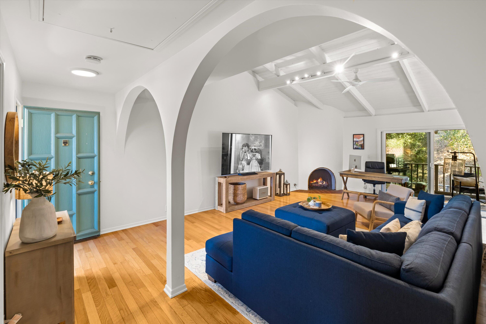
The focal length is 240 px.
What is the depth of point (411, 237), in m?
1.88
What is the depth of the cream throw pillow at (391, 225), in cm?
209.4
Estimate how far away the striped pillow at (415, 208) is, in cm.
297.9
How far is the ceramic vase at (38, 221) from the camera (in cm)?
172.1
